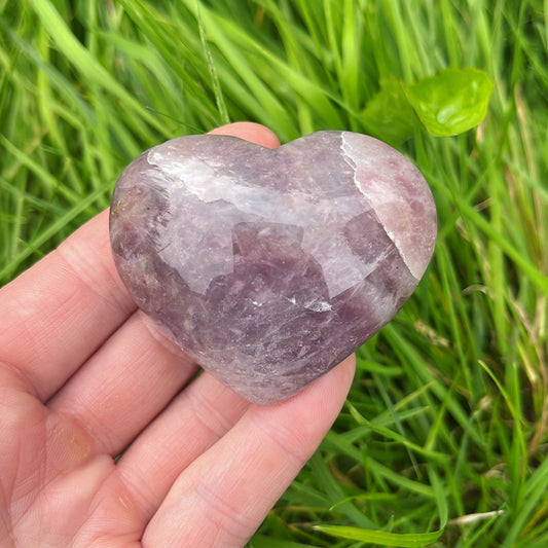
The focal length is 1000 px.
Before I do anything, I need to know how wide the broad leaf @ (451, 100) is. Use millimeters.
The physical width of the broad leaf @ (451, 100) comes out to 26 millimeters.
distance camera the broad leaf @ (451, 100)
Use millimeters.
Measured from the camera, the broad leaf @ (451, 100) is 317 millimeters away.
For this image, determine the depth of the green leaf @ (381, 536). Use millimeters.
Measured from the camera, the green leaf @ (381, 536) is 305 millimeters away.
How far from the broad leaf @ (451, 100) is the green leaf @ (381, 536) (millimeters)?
Going straight from the green leaf @ (381, 536) to the broad leaf @ (451, 100) covers 138 millimeters.
